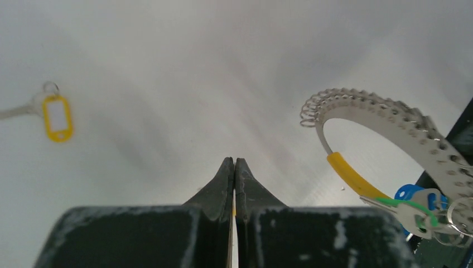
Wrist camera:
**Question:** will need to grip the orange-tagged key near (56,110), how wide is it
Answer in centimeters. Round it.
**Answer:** Close to 2 cm.

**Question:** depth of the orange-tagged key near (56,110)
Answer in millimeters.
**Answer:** About 237 mm.

